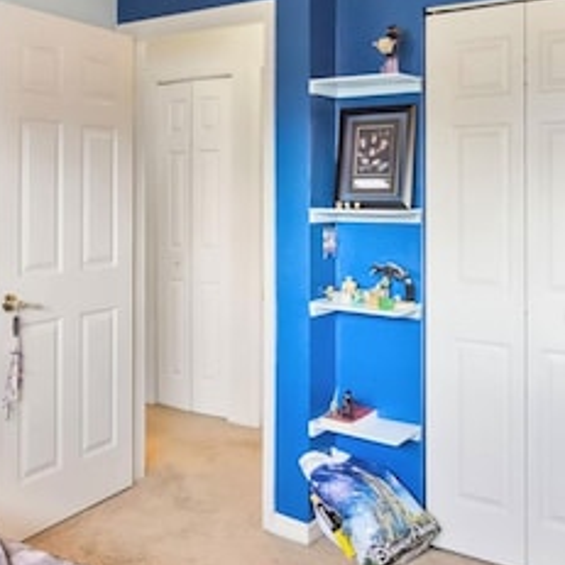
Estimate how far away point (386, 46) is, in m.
2.910
